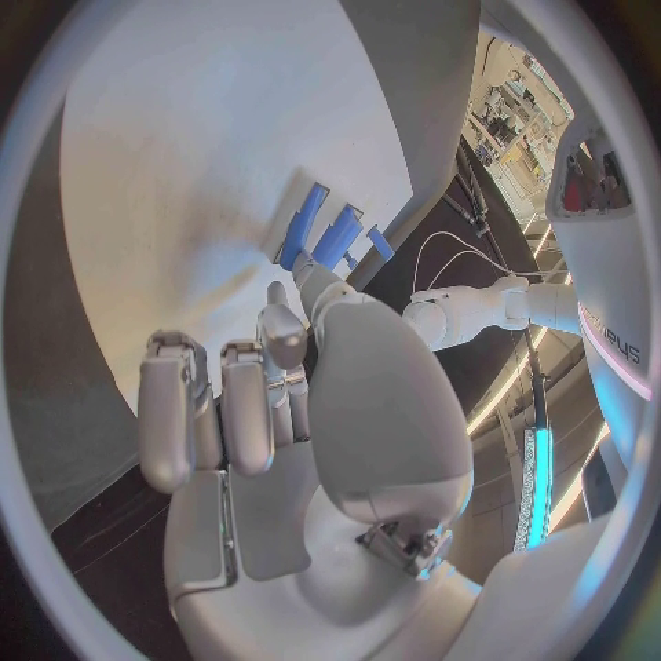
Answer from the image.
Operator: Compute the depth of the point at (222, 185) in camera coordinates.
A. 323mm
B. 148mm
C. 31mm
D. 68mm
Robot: D
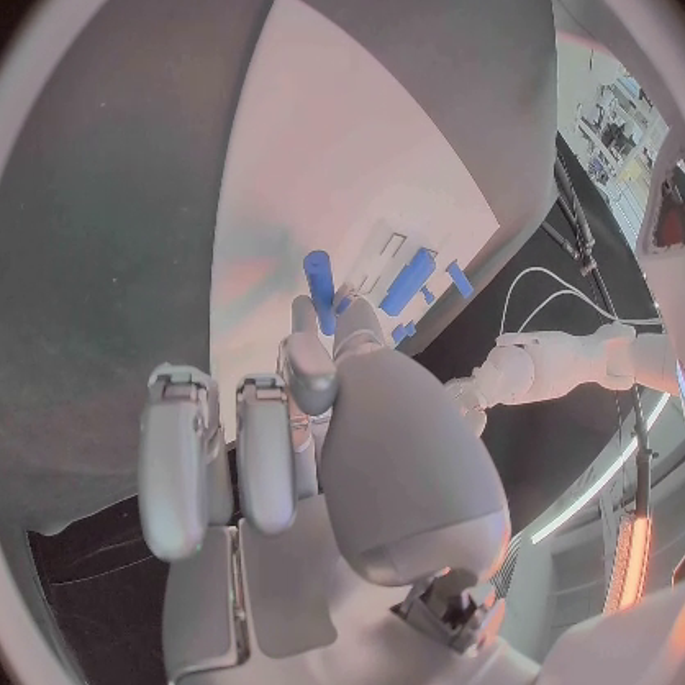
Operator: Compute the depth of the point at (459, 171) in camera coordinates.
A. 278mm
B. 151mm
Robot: B
